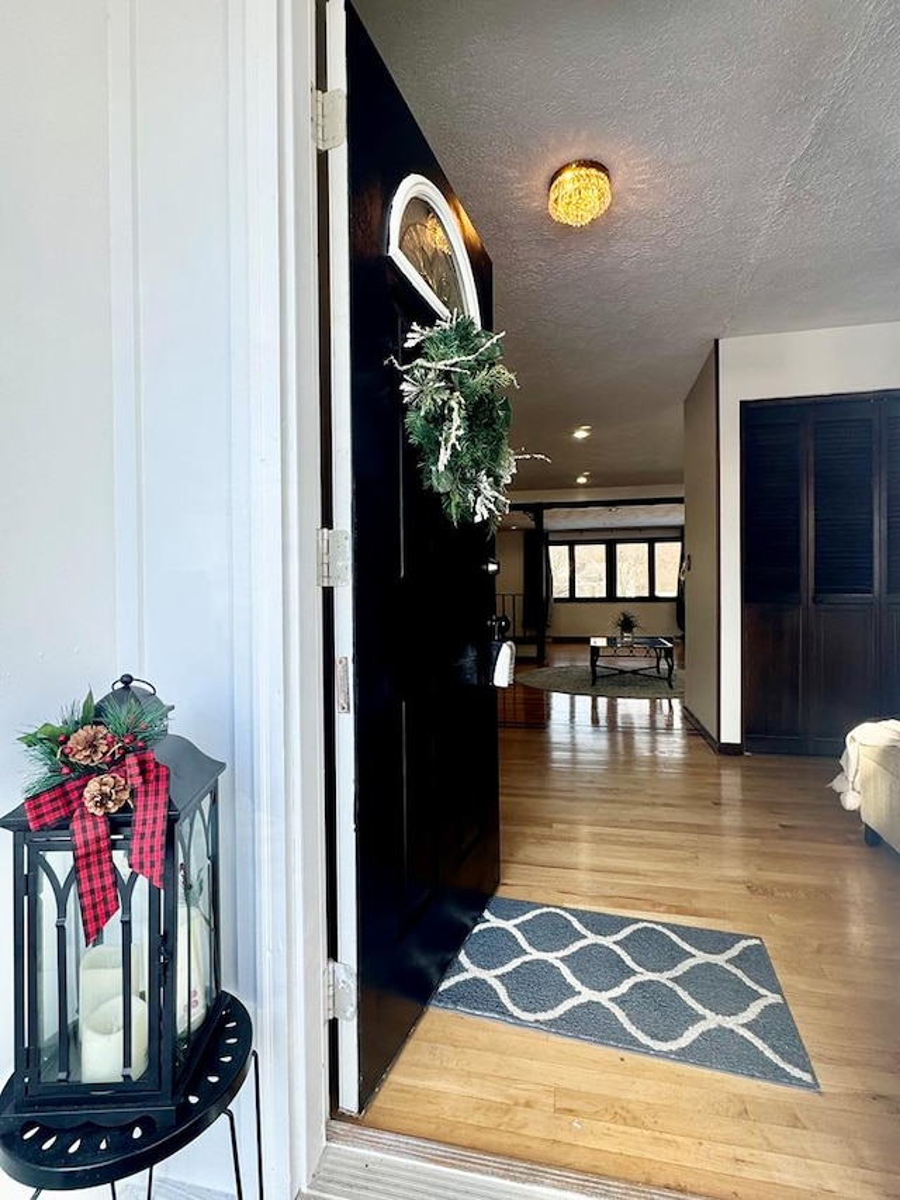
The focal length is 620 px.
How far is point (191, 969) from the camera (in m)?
0.874
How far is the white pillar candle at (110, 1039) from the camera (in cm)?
80.3
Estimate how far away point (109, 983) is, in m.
0.843
